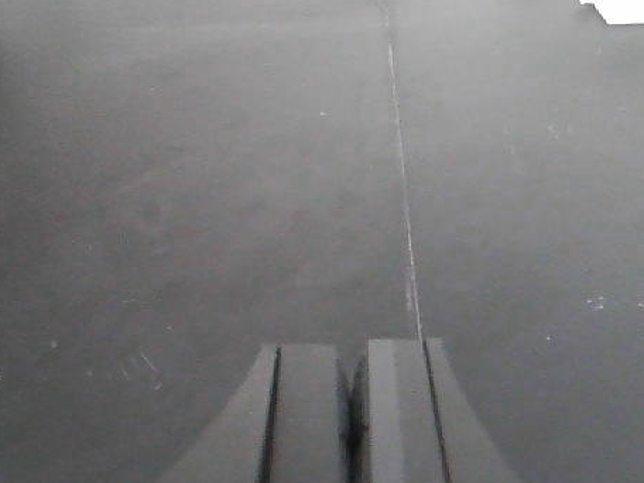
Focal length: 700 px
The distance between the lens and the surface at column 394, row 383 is 11 cm.
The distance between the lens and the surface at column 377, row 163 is 42 cm.
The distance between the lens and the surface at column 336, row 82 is 52 cm.
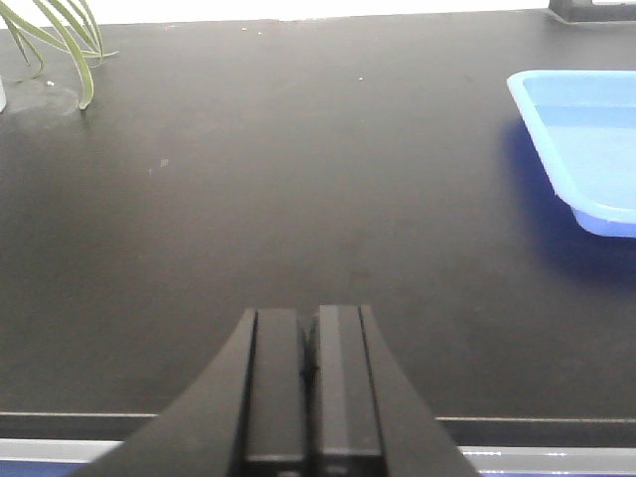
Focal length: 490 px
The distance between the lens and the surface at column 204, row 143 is 48 cm.
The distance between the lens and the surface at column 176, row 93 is 58 cm.
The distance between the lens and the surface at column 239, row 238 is 36 cm.
